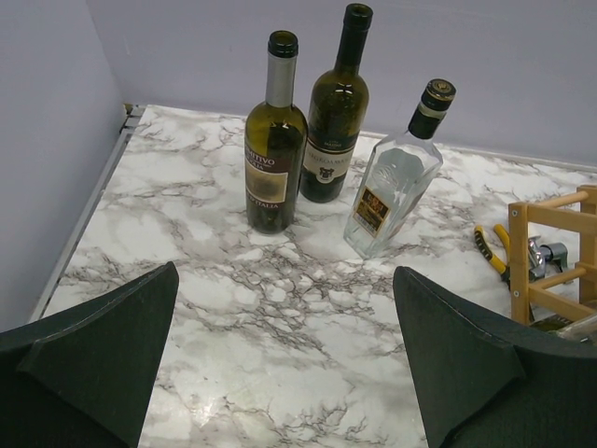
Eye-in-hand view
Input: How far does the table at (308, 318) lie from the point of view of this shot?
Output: It's roughly 497 mm from the lens.
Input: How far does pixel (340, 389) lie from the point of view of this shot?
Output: It's roughly 452 mm from the lens.
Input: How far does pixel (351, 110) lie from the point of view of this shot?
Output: It's roughly 452 mm from the lens.
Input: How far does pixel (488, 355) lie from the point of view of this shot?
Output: It's roughly 75 mm from the lens.
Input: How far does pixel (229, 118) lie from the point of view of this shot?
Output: It's roughly 691 mm from the lens.
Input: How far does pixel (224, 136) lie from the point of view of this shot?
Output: It's roughly 663 mm from the lens.
